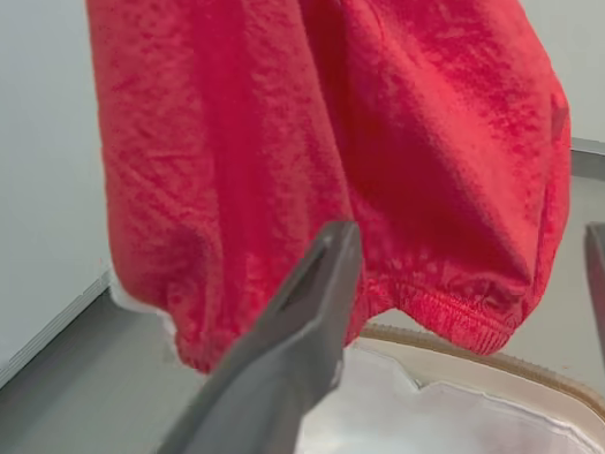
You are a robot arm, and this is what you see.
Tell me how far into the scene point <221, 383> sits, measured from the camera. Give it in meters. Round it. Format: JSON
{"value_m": 0.08}
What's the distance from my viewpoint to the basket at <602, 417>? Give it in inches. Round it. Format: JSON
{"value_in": 14}
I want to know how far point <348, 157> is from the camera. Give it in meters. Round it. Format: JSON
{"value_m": 0.20}
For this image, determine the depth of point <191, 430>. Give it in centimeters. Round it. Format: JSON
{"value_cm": 7}
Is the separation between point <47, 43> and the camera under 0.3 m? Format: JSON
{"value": false}
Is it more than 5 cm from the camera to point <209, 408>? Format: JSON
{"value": true}
